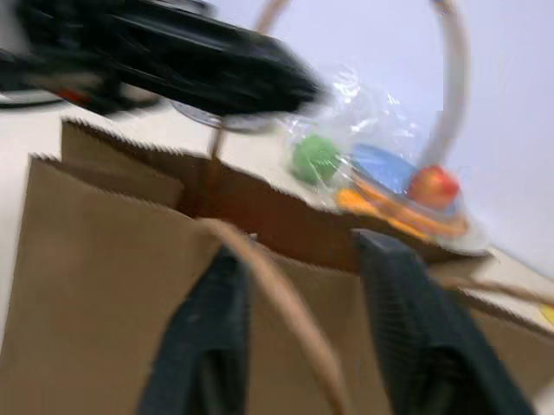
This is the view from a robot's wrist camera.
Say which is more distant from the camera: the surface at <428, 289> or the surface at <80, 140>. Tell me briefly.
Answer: Looks like the surface at <80, 140>.
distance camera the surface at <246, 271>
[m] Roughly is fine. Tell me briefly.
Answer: About 0.07 m from the camera.
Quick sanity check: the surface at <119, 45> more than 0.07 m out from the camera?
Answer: yes
